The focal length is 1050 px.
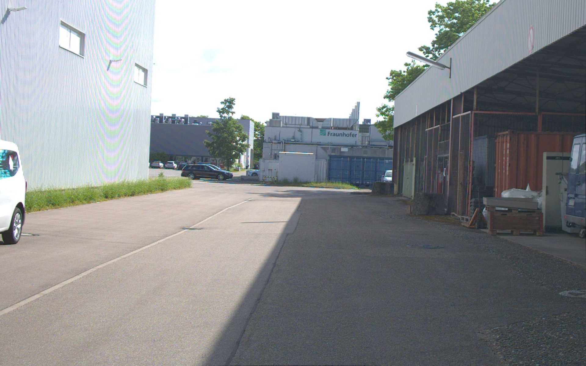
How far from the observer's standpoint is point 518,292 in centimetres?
1314

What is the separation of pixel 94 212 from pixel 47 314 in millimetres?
18653

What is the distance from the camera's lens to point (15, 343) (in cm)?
899

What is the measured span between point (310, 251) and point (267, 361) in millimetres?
10614

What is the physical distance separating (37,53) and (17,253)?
20088 mm

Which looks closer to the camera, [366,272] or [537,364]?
[537,364]

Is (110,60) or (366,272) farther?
(110,60)

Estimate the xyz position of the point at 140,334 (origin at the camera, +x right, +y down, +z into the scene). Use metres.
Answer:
(-1.36, 1.40, 9.44)

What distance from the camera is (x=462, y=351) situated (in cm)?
889

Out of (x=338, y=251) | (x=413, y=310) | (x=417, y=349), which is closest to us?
(x=417, y=349)

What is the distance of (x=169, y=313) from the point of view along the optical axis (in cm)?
1077

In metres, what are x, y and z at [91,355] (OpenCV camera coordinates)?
(-1.62, 1.42, 8.47)

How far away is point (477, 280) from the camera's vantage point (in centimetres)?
1450

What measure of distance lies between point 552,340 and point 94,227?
1592 centimetres

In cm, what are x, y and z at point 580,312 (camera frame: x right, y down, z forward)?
(315, 145, 1138)

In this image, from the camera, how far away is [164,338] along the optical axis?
363 inches

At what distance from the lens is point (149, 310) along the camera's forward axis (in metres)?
11.2

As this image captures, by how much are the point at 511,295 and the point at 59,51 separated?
2838 centimetres

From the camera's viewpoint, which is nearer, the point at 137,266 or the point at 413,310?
the point at 413,310

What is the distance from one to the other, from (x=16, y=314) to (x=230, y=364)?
358cm

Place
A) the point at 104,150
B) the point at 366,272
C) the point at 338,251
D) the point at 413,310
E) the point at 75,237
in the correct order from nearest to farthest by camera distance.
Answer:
the point at 413,310 < the point at 366,272 < the point at 338,251 < the point at 75,237 < the point at 104,150

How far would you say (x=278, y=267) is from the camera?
15.8 metres

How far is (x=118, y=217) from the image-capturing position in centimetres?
2792
